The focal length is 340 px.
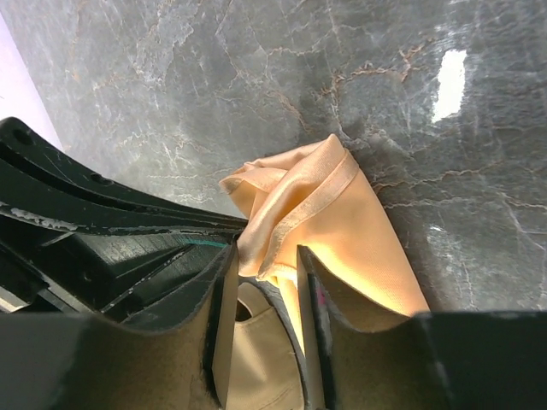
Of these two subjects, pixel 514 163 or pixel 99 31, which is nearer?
pixel 514 163

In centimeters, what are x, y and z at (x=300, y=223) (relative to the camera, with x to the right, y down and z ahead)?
(1.2, 0.7, 14.2)

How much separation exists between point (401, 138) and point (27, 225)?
0.475 ft

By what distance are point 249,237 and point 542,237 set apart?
10.6cm

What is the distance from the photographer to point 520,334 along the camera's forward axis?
0.033 meters

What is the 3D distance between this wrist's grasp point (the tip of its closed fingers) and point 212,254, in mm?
29

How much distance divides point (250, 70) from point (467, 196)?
116mm

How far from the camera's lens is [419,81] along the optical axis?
11.3 centimetres

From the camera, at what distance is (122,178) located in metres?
0.411

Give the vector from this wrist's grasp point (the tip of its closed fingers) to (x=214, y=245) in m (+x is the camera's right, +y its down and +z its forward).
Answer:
(-0.025, -0.002, 0.009)

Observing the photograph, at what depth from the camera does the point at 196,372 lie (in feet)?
0.197

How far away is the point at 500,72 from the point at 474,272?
0.073 m

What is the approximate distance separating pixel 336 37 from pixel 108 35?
0.739ft

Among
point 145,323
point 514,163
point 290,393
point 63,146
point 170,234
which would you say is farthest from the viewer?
point 63,146

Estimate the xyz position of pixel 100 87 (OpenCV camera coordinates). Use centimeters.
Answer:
(-17.4, -12.0, 33.6)

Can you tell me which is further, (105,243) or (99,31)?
(99,31)

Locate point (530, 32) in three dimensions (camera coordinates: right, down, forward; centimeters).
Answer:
(6.9, -4.6, 8.8)

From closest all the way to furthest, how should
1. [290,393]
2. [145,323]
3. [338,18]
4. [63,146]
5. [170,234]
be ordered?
1. [145,323]
2. [338,18]
3. [170,234]
4. [290,393]
5. [63,146]

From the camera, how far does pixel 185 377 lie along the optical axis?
5.7 centimetres

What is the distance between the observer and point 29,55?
0.495 meters

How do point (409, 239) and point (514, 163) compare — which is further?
point (409, 239)

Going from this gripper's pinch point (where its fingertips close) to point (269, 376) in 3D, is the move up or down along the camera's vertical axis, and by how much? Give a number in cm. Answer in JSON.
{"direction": "down", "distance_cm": 10.9}

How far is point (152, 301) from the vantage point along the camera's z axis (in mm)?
165

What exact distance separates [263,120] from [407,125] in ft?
0.262

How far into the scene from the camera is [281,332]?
0.859 feet

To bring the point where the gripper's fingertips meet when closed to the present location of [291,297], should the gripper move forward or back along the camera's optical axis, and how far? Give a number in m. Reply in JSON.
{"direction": "forward", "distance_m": 0.035}

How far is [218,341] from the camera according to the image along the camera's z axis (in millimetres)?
82
